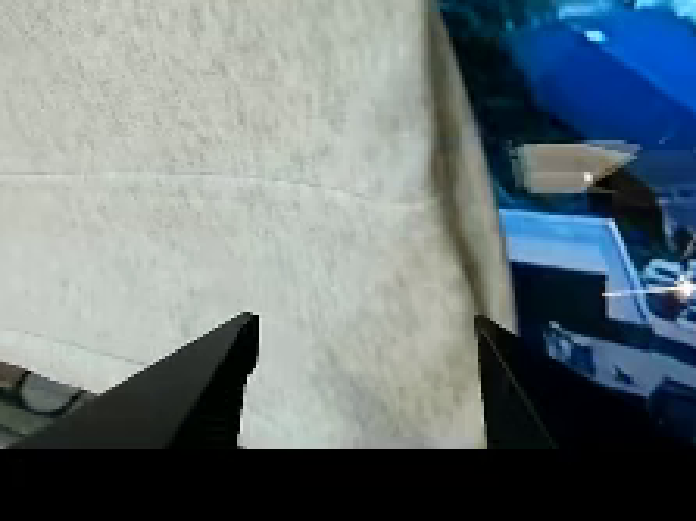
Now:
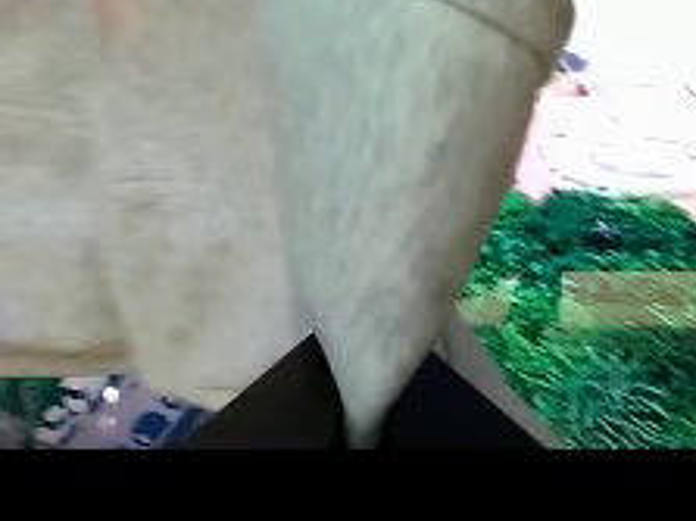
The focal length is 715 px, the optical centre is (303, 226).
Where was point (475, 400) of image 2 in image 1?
on the gripper
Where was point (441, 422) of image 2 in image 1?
on the gripper
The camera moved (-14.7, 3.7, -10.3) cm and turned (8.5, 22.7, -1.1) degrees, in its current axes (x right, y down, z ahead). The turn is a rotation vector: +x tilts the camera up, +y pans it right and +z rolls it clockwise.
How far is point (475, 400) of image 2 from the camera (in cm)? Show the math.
Match in image 1: it moves with the camera, so can't triangulate
Depth by eye ~ 11.9 cm
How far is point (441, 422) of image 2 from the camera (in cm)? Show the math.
Match in image 1: it moves with the camera, so can't triangulate
Depth by eye ~ 11.1 cm
